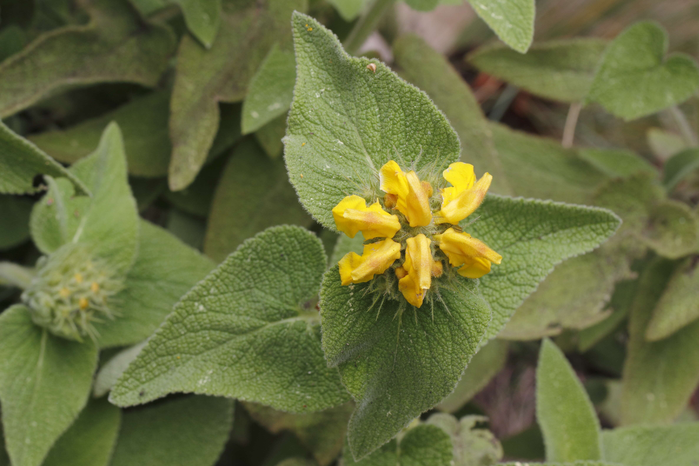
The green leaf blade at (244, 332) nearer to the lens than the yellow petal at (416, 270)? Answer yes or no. No.
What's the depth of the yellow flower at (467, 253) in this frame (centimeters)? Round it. 25 centimeters.
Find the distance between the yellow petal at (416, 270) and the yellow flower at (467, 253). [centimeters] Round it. 2 centimeters.
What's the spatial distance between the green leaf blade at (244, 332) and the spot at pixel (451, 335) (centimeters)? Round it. 9 centimeters.
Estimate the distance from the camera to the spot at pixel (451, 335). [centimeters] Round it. 27 centimeters.
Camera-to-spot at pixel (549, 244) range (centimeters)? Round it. 31 centimeters.
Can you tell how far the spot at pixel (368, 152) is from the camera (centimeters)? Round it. 29 centimeters.
